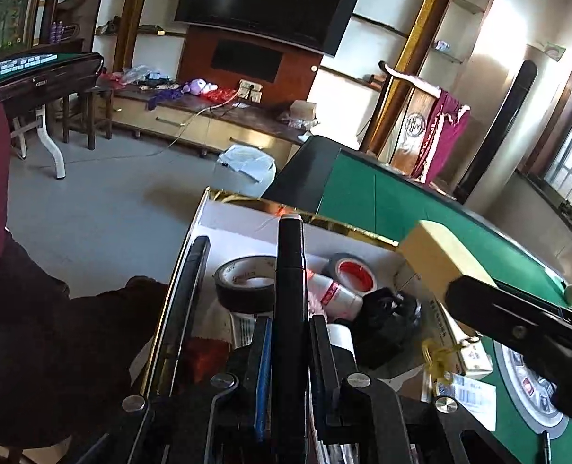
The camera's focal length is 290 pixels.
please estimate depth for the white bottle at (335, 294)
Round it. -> The distance from the camera to the white bottle at (335, 294) is 21 centimeters.
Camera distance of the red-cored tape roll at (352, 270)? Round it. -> The red-cored tape roll at (352, 270) lies at roughly 27 centimeters from the camera.
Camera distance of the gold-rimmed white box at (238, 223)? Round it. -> The range from the camera to the gold-rimmed white box at (238, 223) is 24 centimeters.
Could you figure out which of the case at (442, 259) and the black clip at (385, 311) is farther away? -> Of the case at (442, 259) and the black clip at (385, 311), the one farther from the camera is the black clip.
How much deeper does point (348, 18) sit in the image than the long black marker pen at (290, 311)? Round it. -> Depth-wise, point (348, 18) exceeds the long black marker pen at (290, 311) by 132 centimeters.
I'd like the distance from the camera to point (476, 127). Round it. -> From where the picture was taken, point (476, 127) is about 161 centimeters away.
